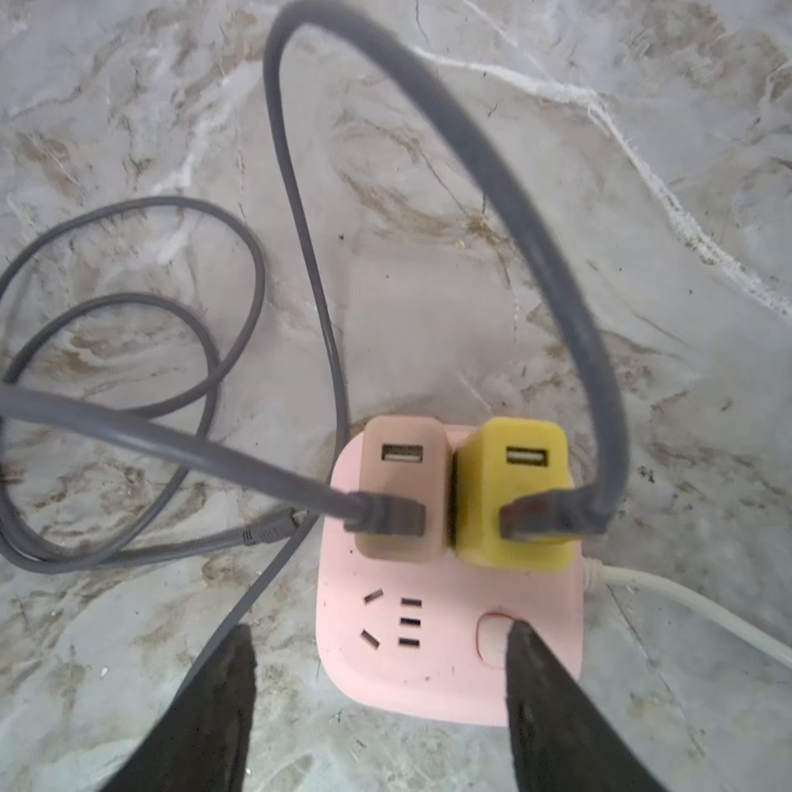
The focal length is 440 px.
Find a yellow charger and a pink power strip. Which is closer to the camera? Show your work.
Yellow charger: at (511, 460), depth ≈ 12.9 cm
Pink power strip: at (410, 622), depth ≈ 16.2 cm
Depths: 12.9 < 16.2
Closer to the camera: yellow charger
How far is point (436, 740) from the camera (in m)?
0.176
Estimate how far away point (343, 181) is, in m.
0.256
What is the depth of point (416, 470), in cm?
13.1
